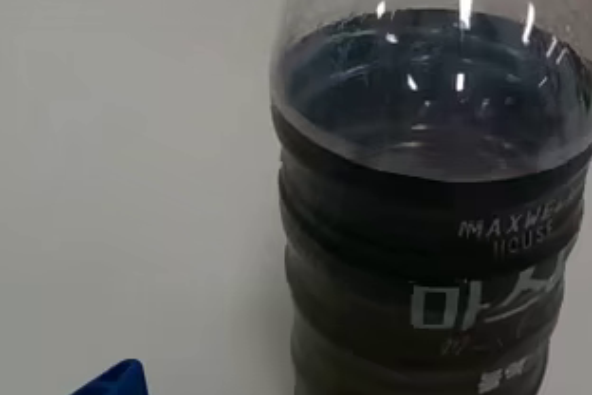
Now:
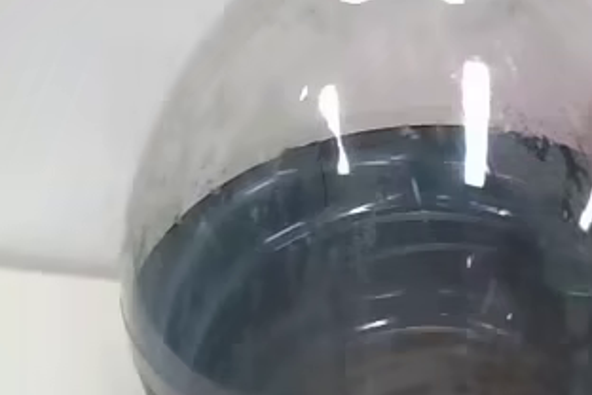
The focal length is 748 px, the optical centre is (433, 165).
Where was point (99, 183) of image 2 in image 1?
out of view
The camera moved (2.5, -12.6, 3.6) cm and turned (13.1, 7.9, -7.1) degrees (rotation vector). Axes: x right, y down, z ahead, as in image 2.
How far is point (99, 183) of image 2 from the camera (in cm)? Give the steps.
In image 1: out of view, so can't triangulate
Estimated depth ~ 45.3 cm
